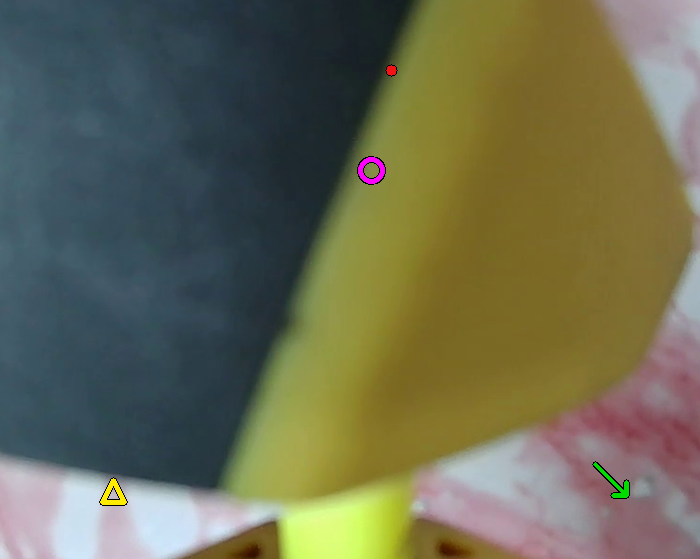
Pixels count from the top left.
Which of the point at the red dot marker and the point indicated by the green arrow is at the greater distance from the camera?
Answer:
The point indicated by the green arrow.
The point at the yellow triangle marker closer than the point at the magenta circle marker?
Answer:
Nope
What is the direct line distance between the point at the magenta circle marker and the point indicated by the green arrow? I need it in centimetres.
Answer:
Roughly 17.9cm.
